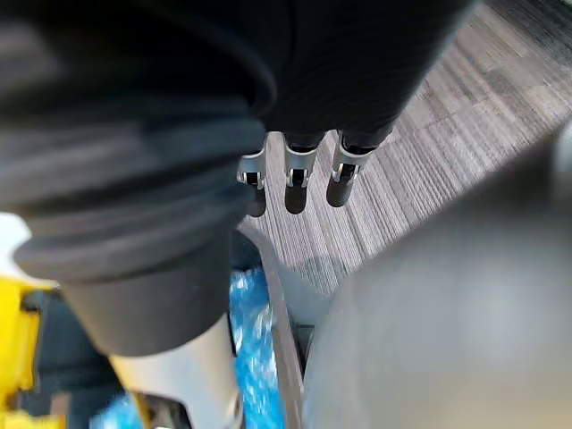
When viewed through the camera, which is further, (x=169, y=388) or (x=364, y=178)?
(x=364, y=178)

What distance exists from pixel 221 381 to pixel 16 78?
2.71 inches

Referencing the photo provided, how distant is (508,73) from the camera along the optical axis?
53.3 centimetres

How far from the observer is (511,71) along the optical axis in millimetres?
530

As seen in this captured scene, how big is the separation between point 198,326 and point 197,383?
0.047 ft

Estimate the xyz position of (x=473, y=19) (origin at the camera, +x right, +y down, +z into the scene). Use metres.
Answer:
(0.439, -0.466, 0.603)

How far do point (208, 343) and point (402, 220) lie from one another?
0.541m

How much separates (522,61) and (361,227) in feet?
1.493

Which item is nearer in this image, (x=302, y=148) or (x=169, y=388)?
(x=169, y=388)

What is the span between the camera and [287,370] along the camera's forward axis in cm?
19.5

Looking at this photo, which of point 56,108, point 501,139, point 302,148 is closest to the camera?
point 56,108

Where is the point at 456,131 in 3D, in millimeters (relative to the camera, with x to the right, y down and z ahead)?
(356, -187, 543)

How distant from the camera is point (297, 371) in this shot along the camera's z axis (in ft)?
0.637

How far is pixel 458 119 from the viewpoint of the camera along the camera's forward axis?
549 mm

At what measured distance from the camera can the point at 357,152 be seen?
0.137m

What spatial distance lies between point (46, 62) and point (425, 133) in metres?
0.658

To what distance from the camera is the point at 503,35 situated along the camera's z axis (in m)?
0.561

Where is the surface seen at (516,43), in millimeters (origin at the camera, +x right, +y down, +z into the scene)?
(486, -373, 544)

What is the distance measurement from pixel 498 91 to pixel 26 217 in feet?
2.386

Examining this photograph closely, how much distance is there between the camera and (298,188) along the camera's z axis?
0.548 ft

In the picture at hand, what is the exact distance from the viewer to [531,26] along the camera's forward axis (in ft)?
1.766

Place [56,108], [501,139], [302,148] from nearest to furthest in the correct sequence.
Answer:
[56,108] < [302,148] < [501,139]
